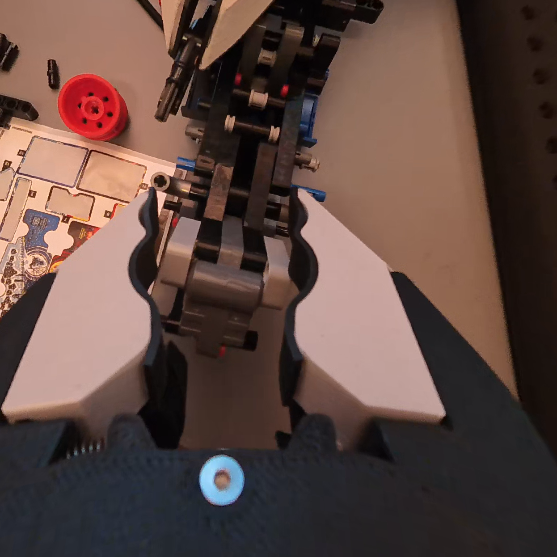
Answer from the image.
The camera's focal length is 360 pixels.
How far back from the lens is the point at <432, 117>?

22.7 cm

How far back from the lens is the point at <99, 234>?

9.8 cm

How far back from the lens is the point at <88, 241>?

9.5 cm

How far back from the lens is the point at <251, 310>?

11.7 cm

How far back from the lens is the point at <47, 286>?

8.0 cm

